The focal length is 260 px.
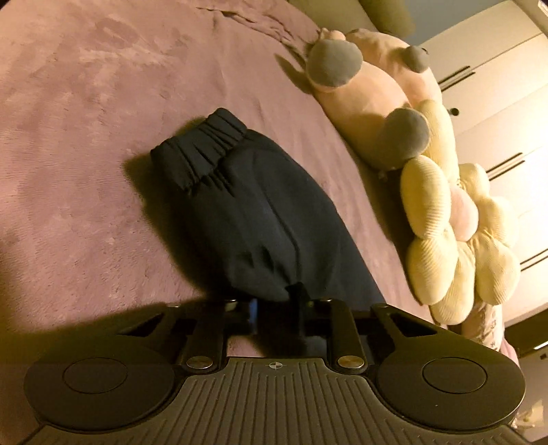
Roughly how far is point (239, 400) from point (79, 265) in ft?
0.298

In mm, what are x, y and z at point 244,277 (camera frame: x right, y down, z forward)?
(-14, 23, 114)

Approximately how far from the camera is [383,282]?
1.065ft

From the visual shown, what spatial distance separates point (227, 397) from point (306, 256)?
0.102 m

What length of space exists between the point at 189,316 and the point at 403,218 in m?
0.498

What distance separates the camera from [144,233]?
0.118m

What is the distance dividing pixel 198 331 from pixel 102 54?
0.657 ft

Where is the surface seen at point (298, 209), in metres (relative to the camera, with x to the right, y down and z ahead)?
(0.013, -0.010, 0.151)

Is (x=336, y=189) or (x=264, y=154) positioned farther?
(x=336, y=189)

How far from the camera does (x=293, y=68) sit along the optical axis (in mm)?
416

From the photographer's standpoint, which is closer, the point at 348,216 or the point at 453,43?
the point at 348,216

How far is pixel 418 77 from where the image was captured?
44.9 cm

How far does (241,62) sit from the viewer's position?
0.897 ft

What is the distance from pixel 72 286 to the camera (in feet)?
0.268

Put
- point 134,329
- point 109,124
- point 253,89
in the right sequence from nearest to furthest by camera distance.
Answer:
point 134,329 < point 109,124 < point 253,89

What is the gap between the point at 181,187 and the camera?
110 mm

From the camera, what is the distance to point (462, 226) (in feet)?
1.563

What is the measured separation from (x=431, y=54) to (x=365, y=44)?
189.5 cm

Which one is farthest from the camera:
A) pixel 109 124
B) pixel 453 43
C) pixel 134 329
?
pixel 453 43

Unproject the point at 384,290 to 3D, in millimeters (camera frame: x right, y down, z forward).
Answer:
(147, 86, 319)

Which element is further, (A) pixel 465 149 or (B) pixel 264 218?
(A) pixel 465 149

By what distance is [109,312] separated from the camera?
0.296 ft

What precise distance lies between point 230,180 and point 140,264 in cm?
6.1
